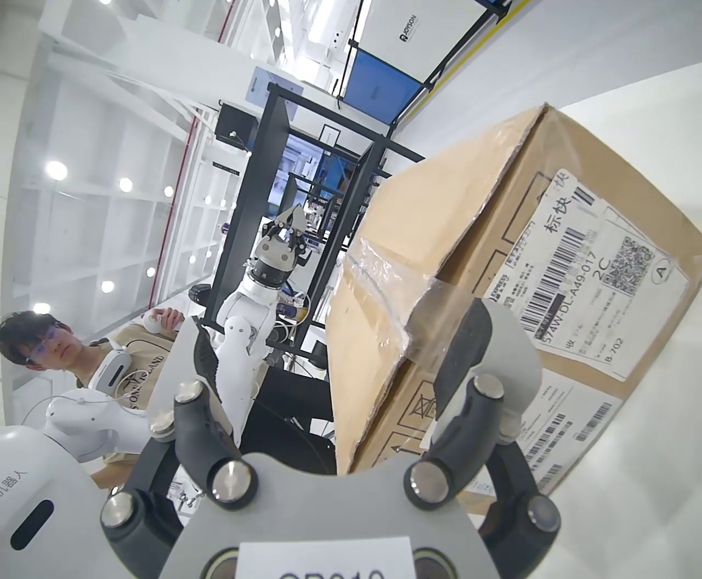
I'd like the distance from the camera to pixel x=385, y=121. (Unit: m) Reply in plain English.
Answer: It's roughly 3.99 m from the lens.
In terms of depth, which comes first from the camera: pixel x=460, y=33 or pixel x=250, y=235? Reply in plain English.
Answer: That would be pixel x=250, y=235.
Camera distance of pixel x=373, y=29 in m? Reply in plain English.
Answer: 2.51 m, roughly.
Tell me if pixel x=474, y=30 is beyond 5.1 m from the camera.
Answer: no
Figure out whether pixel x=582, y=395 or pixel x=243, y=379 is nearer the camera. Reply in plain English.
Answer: Pixel x=582, y=395 is the nearer one.
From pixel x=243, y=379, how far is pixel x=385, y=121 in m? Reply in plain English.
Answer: It's about 4.56 m.
